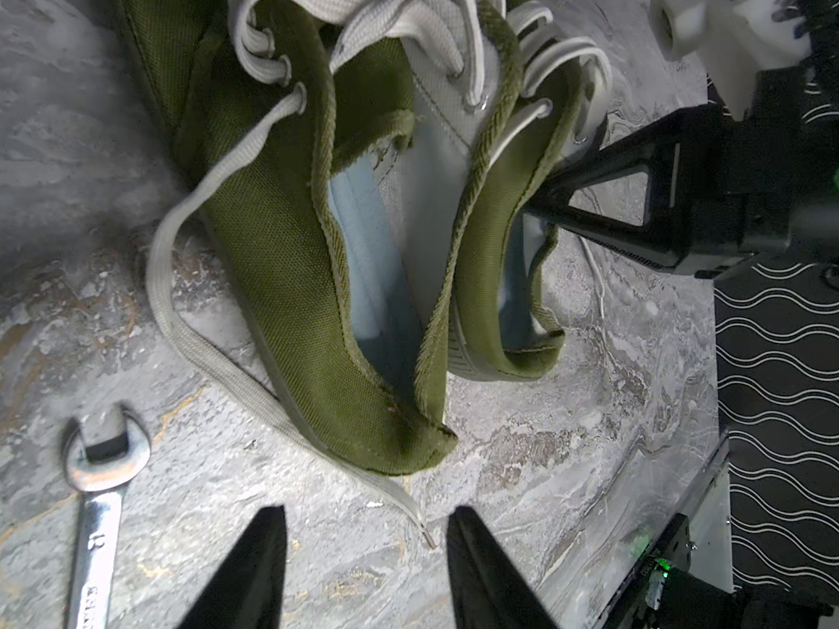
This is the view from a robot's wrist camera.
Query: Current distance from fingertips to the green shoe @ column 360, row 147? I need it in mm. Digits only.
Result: 98
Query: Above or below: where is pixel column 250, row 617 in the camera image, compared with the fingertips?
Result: Below.
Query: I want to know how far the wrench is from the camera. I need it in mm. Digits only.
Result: 143
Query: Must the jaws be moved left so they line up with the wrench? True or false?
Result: True.
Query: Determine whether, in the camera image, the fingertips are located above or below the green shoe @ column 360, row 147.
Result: Below.
